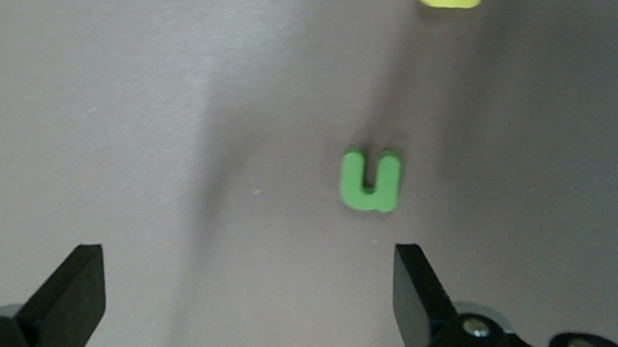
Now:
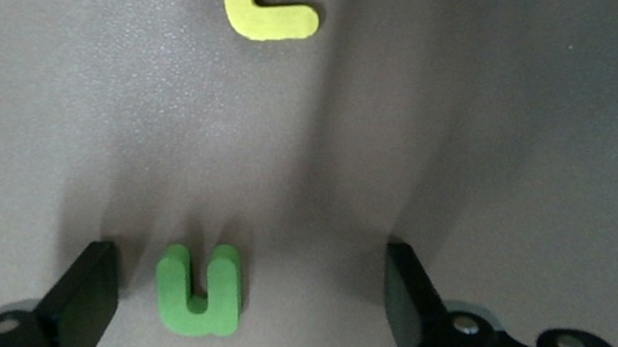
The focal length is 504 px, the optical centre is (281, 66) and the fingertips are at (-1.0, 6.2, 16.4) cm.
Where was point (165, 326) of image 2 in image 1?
[344, 201]
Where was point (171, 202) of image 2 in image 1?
[353, 116]
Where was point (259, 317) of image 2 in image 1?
[409, 203]
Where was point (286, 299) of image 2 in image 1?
[431, 192]
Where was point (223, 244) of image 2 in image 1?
[389, 149]
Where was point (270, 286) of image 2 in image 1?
[420, 181]
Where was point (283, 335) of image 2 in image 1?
[425, 217]
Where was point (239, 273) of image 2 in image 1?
[401, 168]
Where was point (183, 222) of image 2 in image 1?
[360, 132]
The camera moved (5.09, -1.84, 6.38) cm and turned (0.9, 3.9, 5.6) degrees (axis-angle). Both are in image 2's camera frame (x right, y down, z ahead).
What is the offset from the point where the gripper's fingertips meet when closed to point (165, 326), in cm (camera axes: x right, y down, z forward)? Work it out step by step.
In image 1: (344, 201)
Lens distortion: small
With the camera's turn undone = (344, 201) rotated by (-0.9, -3.9, -5.6) degrees = (323, 203)
Disparity in x = 323 − 165 = 158 px
Pixels from centre = 323 − 281 = 42 px
Depth = (focal length × move right − pixels from centre × move ahead) ÷ disparity = (504 × 5.09 − 42 × 6.38) ÷ 158 = (2565.36 − 267.96) ÷ 158 = 2297.4 ÷ 158 = 14.5 cm
Right of the camera = (x − centre x) × depth ÷ focal length = (165 − 281) × 14.5 ÷ 504 = -3.3 cm
Down from the camera = (y − centre y) × depth ÷ focal length = (326 − 66) × 14.5 ÷ 504 = 7.5 cm
From the fingertips = (right, down, depth) − fingertips = (-3.3, 7.5, 14.5) − (-1.0, 6.2, 16.4) = (-2.3, 1.3, -1.9) cm
Between the fingers? maybe
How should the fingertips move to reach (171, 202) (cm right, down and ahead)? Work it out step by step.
In image 1: (353, 116)
Lens distortion: small
With the camera's turn undone = (353, 116) rotated by (-0.9, -3.9, -5.6) degrees = (323, 118)
Disparity in x = 323 − 171 = 152 px
Pixels from centre = 323 − 281 = 42 px
Depth = (focal length × move right − pixels from centre × move ahead) ÷ disparity = (504 × 5.09 − 42 × 6.38) ÷ 152 = (2565.36 − 267.96) ÷ 152 = 2297.4 ÷ 152 = 15.1 cm
Right of the camera = (x − centre x) × depth ÷ focal length = (171 − 281) × 15.1 ÷ 504 = -3.3 cm
Down from the camera = (y − centre y) × depth ÷ focal length = (202 − 66) × 15.1 ÷ 504 = 4.1 cm
From the fingertips = (right, down, depth) − fingertips = (-3.3, 4.1, 15.1) − (-1.0, 6.2, 16.4) = (-2.3, -2.1, -1.3) cm
Between the fingers? no
